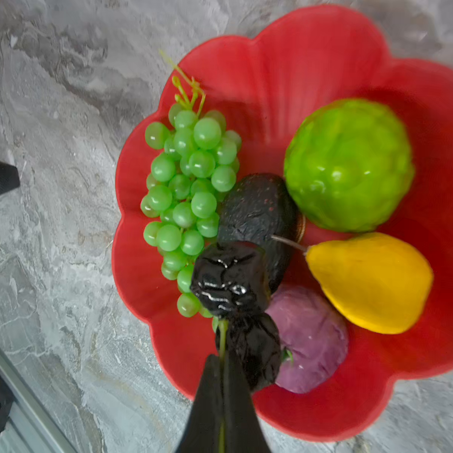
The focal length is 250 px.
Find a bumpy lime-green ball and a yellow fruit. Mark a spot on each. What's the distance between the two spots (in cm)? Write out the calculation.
Bumpy lime-green ball: pixel (347, 167), depth ~ 12.1 cm
Yellow fruit: pixel (375, 276), depth ~ 12.8 cm
Gap across the image ~ 5.3 cm
Depth gap = 12.8 - 12.1 = 0.7 cm
Straight-line distance = sqrt(gap across the image**2 + depth gap**2) = sqrt(5.3**2 + 0.7**2) = 5.3 cm
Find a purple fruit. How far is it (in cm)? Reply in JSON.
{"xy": [312, 326], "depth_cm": 13.9}
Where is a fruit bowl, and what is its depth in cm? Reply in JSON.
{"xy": [319, 59], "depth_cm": 16.7}
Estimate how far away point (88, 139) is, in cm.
31.5
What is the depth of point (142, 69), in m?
0.283
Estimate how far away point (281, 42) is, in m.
0.171
